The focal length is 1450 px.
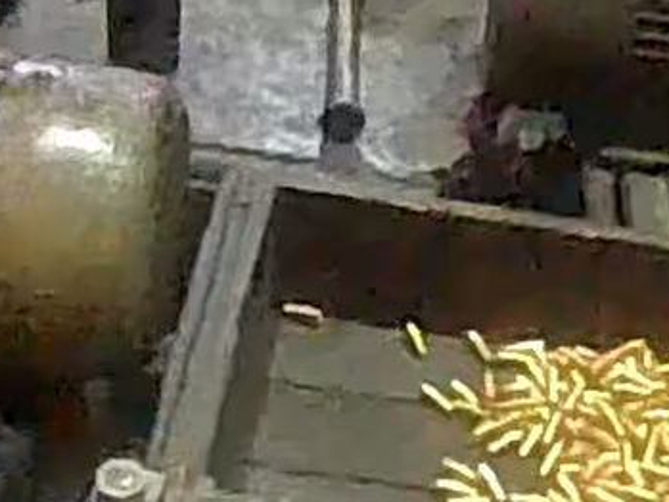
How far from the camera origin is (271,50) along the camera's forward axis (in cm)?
112.0

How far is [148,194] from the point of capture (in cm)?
75.8

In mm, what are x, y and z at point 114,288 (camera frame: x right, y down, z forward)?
(-111, 19, 737)

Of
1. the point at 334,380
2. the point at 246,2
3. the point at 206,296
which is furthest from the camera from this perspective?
the point at 246,2

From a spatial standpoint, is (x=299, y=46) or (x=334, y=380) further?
(x=299, y=46)

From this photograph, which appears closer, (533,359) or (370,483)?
(370,483)

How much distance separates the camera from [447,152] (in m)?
1.031

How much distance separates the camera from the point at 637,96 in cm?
101.8

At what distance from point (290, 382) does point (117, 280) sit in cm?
23.0

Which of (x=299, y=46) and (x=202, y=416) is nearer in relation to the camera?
(x=202, y=416)

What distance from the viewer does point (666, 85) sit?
3.342 feet

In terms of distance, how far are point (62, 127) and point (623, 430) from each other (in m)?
0.408

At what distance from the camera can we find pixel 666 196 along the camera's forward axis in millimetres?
1023

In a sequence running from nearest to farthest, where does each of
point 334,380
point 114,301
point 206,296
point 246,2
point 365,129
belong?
1. point 114,301
2. point 206,296
3. point 334,380
4. point 365,129
5. point 246,2

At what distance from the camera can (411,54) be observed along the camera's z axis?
1144 millimetres

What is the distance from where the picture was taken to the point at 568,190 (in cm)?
103.1

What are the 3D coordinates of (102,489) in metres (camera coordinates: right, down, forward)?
(-0.091, 0.094, 0.572)

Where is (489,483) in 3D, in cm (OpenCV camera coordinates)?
(9.5, 14.3, 88.8)

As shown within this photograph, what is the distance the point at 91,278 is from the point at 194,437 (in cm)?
10.2

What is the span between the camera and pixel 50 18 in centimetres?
112.0

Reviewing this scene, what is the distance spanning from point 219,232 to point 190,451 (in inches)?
7.13

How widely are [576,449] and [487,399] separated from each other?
68 mm

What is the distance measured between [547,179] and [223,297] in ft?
0.947
